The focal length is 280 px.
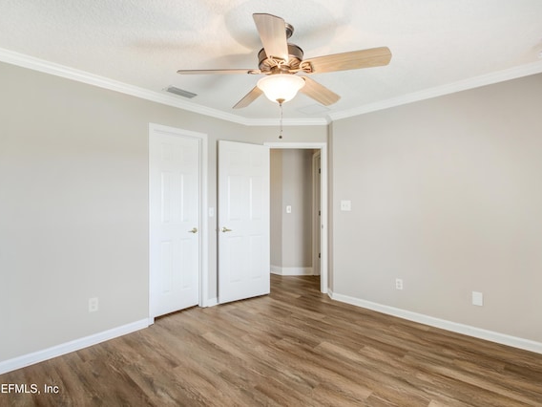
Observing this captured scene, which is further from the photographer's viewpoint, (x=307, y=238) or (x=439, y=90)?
(x=307, y=238)

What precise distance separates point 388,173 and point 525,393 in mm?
2191

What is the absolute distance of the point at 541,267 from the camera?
2.55 m

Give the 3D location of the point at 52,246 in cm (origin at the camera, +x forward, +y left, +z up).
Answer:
(236, 187, -36)

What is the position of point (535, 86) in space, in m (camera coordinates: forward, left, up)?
(2.57, -2.30, 1.02)

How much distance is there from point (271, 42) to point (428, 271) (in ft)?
9.23

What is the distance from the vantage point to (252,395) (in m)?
1.94

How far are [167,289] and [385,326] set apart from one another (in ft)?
8.01

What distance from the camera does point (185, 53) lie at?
7.26 ft

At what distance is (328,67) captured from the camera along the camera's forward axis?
180cm

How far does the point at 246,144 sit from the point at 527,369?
11.4ft

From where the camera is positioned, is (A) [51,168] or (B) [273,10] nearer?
(B) [273,10]

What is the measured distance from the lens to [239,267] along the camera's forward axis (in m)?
3.80

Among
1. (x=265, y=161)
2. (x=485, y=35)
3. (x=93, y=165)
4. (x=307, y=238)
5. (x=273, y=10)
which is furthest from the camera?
(x=307, y=238)

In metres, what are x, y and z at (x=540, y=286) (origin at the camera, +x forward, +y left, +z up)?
(2.56, -2.33, -0.72)

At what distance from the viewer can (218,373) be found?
2.18 metres

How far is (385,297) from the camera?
11.3 ft

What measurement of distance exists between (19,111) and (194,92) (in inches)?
59.1

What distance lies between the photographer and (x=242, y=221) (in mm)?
3834

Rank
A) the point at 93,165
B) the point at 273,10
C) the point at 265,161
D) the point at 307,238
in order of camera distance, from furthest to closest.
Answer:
the point at 307,238, the point at 265,161, the point at 93,165, the point at 273,10

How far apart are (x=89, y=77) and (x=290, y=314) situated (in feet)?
10.5

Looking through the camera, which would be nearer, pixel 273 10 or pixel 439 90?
pixel 273 10

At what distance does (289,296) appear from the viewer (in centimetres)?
396
